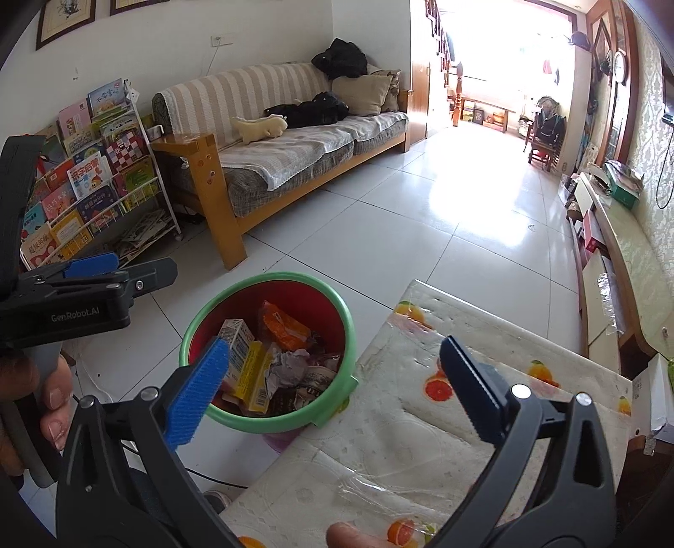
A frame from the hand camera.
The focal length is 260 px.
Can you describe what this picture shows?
A gripper is held over a fruit-patterned tablecloth and a tub of packets in a bright, tiled living room with a striped sofa and a rack of books.
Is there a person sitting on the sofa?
No, nobody is sitting on the sofa.
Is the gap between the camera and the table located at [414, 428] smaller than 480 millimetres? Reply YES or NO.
YES
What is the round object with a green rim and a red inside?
It is a plastic tub with packets and other items in it.
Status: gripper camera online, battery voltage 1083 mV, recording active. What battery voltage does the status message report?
1083 mV
